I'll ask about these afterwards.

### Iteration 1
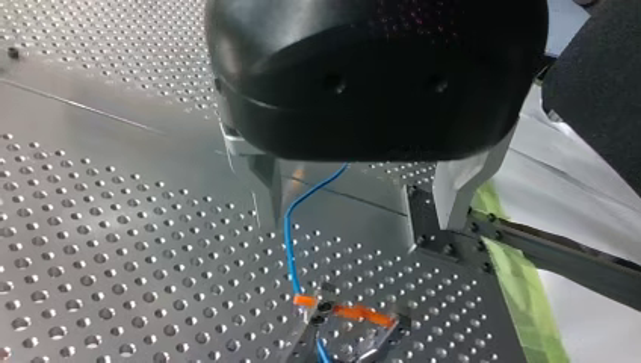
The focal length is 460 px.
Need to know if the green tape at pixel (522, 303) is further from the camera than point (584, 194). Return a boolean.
False
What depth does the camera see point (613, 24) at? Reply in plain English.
Looks like 92.2 centimeters.
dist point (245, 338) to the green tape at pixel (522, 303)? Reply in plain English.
approx 27.6 centimeters
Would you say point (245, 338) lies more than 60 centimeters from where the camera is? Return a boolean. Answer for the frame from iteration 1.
False
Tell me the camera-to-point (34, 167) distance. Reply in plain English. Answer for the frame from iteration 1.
About 35.1 centimeters from the camera.

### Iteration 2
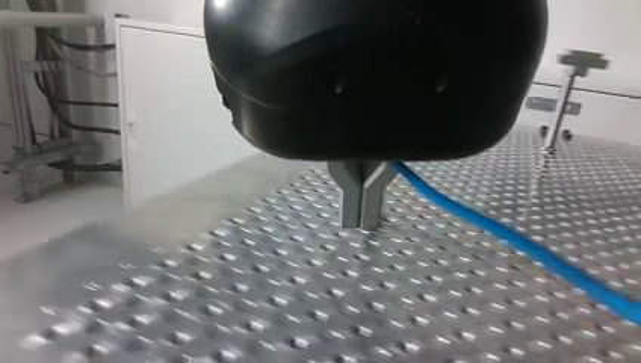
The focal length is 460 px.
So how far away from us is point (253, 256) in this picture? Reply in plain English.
24.0 centimeters or so.
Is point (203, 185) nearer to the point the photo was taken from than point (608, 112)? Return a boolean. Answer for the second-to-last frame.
True
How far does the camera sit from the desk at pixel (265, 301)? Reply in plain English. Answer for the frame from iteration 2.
It's about 20.3 centimeters away.
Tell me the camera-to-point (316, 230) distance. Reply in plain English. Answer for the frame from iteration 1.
Approximately 41.5 centimeters.
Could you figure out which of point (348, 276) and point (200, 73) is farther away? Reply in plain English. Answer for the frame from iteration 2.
Point (200, 73) is more distant.
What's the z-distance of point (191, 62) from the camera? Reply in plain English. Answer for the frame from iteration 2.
I'd estimate 140.8 centimeters.
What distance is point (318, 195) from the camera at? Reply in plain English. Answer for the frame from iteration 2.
It's about 32.7 centimeters away.
